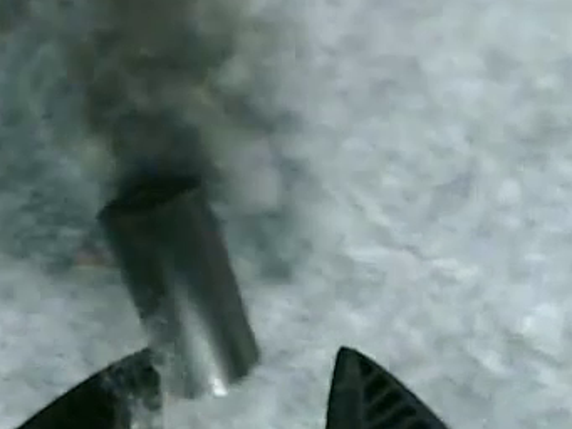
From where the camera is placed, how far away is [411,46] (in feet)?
0.45

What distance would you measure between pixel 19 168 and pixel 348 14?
0.203 ft

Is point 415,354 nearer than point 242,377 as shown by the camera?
No

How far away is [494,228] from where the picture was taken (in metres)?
0.15

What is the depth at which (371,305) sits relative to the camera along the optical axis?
146 mm

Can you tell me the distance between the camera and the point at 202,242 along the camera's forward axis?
121mm

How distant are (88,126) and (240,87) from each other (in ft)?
0.09

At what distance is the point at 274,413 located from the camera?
0.479 feet

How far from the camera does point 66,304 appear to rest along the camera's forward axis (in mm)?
130

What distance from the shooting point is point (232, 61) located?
5.07 inches

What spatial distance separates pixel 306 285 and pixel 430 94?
0.136 feet

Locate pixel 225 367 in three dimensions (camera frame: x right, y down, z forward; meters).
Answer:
(-0.010, 0.026, 0.126)

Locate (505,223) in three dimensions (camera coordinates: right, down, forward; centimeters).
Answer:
(4.2, 0.2, 15.0)

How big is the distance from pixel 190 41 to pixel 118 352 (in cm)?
5.7

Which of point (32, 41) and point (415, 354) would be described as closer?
point (32, 41)

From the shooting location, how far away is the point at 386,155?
0.14 meters

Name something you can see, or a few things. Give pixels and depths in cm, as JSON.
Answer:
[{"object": "sleeve", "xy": [183, 284], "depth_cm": 12.1}]
